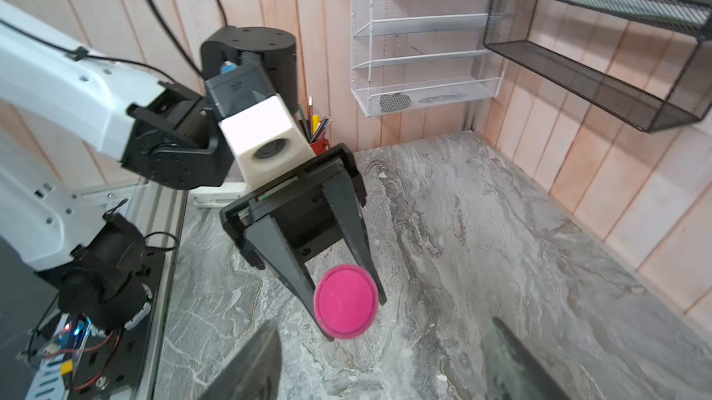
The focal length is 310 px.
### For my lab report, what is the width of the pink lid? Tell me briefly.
3.2 cm or so.

